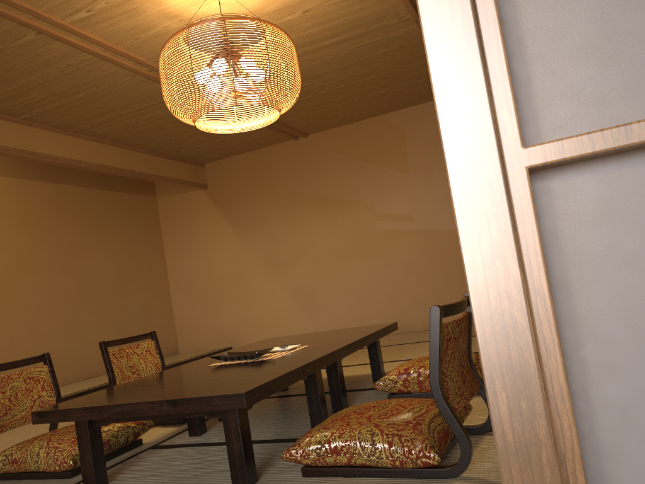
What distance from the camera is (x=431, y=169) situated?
20.3 ft

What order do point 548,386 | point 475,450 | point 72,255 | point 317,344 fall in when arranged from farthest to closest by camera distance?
point 72,255
point 317,344
point 475,450
point 548,386

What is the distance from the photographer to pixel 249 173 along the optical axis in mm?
7076

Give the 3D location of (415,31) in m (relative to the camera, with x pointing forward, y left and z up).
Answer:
(4.33, -0.72, 1.72)

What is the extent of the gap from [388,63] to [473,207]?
4948 mm

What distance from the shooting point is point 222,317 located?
23.8 ft

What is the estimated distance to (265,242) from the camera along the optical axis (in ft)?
23.0

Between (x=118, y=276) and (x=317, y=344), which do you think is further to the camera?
(x=118, y=276)

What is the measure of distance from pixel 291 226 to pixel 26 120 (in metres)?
3.09

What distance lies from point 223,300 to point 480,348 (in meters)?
7.13

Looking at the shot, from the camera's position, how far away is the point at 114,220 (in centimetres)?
681

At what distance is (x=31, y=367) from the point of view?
5.43m

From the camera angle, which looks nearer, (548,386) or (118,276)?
(548,386)

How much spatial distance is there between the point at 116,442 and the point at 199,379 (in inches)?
27.0

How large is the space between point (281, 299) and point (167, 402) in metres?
4.94

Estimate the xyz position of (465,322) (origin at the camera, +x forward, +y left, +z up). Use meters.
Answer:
(2.03, -0.52, -0.25)

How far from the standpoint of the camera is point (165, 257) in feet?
24.9

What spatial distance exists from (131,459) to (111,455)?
5.5 inches

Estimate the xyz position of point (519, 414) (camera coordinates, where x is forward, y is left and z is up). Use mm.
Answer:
(249, -88, -72)

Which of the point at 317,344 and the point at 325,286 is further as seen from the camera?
the point at 325,286

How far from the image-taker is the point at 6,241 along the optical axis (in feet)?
17.8

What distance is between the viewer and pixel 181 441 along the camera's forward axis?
286 centimetres

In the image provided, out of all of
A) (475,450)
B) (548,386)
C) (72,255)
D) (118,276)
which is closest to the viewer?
(548,386)
